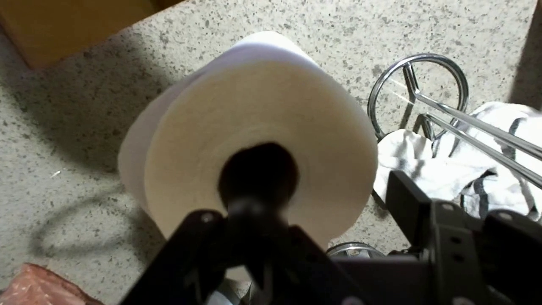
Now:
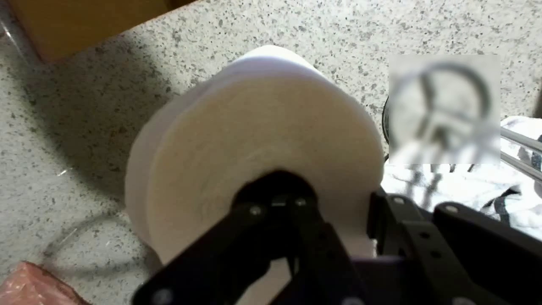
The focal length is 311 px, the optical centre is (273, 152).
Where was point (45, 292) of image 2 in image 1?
[51, 291]
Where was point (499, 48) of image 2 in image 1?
[476, 38]
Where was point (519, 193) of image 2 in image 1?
[496, 174]
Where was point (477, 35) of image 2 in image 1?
[455, 27]
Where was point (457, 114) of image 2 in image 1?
[437, 103]
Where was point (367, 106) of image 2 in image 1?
[353, 98]
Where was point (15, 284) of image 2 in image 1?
[21, 286]
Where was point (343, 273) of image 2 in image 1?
on the gripper
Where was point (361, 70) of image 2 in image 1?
[346, 65]
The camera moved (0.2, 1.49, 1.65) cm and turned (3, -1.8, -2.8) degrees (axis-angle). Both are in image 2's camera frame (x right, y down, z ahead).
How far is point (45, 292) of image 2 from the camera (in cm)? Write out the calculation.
In image 1: (51, 291)
Lens distortion: small
Corrected for the turn = (51, 291) rotated by (-3, 1.8, 2.8) degrees = (53, 297)
Disparity in x = 53 − 45 = 8 px, too small to triangulate
Depth by eye ≈ 47.3 cm
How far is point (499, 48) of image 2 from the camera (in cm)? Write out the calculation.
In image 1: (476, 38)
Lens distortion: small
Corrected for the turn = (476, 38) rotated by (-3, 1.8, 2.8) degrees = (492, 64)
Disparity in y = 64 − 48 = 16 px
Pixels from centre = 64 − 152 = -88 px
Depth = (focal length × move down − pixels from centre × move ahead) ÷ disparity = (311 × 1.49 − (-88) × 1.65) ÷ 16 = (463.39 − (-145.2)) ÷ 16 = 608.59 ÷ 16 = 38.0 cm
